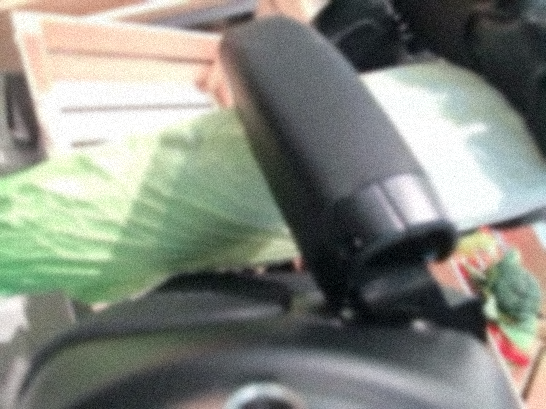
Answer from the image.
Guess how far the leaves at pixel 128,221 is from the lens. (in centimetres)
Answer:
~9.8 cm.
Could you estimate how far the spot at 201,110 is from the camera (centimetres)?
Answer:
~61.5 cm.
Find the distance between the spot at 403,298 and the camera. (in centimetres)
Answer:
~5.4 cm.
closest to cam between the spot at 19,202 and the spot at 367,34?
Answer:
The spot at 19,202.
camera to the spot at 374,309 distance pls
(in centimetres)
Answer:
~5.3 cm.
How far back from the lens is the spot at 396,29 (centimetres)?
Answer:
~14.5 cm.
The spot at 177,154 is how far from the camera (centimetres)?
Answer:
~9.9 cm.
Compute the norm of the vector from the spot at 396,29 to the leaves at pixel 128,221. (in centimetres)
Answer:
~16.8 cm.
